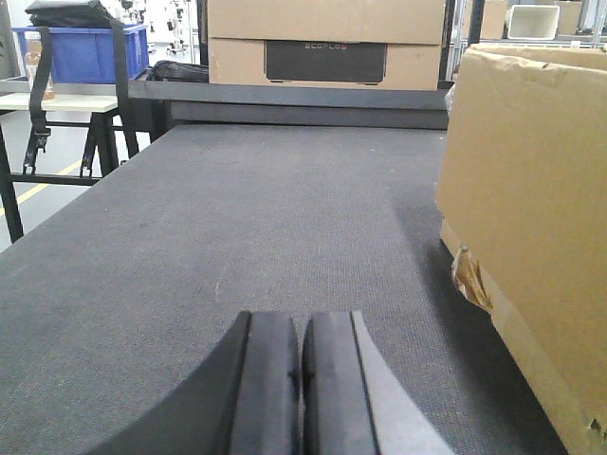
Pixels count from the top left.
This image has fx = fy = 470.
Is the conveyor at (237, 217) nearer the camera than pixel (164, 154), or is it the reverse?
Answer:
the conveyor at (237, 217)
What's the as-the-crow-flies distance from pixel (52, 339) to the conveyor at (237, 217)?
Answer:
9.6 in
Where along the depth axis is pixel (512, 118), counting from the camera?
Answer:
12.3 in
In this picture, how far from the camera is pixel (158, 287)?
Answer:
15.8 in
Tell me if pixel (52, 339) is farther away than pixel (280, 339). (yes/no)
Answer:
yes
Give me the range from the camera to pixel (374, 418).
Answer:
2.7 in
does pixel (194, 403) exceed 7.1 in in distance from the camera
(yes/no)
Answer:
no
